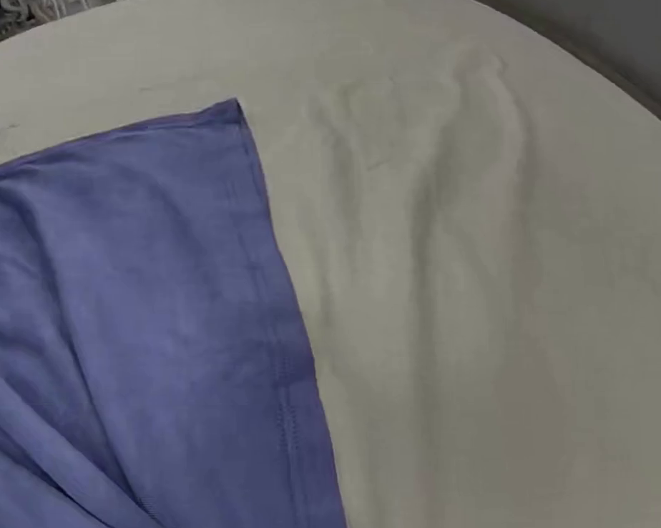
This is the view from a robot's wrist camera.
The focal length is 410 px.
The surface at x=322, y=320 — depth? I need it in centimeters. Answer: 18.5 centimeters
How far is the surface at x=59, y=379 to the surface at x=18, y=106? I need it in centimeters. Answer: 44.6 centimeters
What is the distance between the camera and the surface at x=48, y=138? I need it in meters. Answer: 0.317 meters
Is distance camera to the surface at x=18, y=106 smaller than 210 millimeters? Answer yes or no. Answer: no
